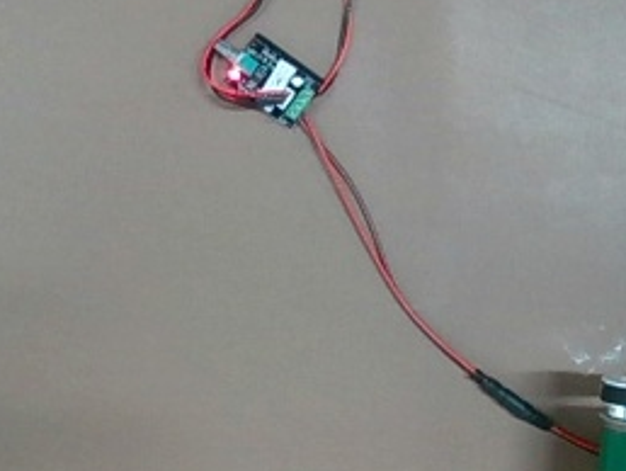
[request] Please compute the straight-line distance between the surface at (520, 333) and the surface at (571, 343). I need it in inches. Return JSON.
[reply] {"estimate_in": 1.3}
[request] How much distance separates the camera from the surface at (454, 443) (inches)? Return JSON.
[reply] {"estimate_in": 23.3}
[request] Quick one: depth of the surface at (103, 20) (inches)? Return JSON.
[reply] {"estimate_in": 21.9}
